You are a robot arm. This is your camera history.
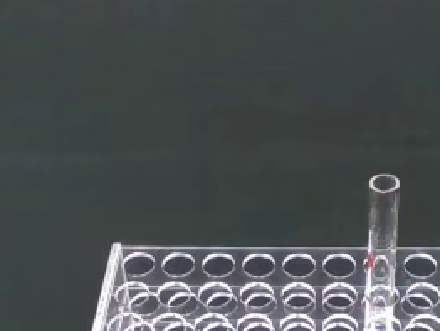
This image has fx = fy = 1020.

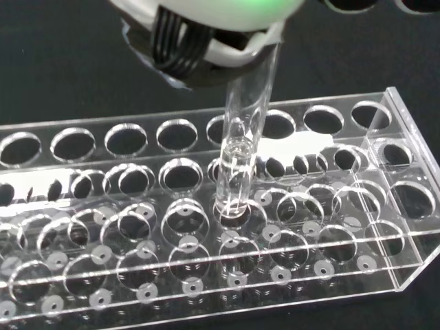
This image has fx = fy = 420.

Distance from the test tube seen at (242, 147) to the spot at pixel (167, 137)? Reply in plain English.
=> The real-world distance between the spot at pixel (167, 137) and the test tube seen at (242, 147) is approximately 0.140 meters.
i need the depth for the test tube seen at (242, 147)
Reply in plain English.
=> The test tube seen at (242, 147) appears at a camera distance of 0.151 meters.
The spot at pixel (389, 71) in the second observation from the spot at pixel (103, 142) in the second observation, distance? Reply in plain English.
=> A straight line from the spot at pixel (389, 71) in the second observation to the spot at pixel (103, 142) in the second observation would be 0.239 meters long.
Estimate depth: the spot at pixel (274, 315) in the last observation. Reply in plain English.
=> Looking through the camera, the spot at pixel (274, 315) in the last observation is about 0.218 meters away.
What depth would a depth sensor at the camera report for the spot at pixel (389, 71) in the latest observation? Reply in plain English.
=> The spot at pixel (389, 71) in the latest observation is at a depth of 0.332 meters.
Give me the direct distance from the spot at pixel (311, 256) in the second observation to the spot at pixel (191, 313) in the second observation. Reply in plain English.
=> The spot at pixel (191, 313) in the second observation lies at a distance from the spot at pixel (311, 256) in the second observation of about 0.068 meters.
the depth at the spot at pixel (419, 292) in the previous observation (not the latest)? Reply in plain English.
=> Along the camera's viewing axis, the spot at pixel (419, 292) in the previous observation (not the latest) is 0.586 meters out.
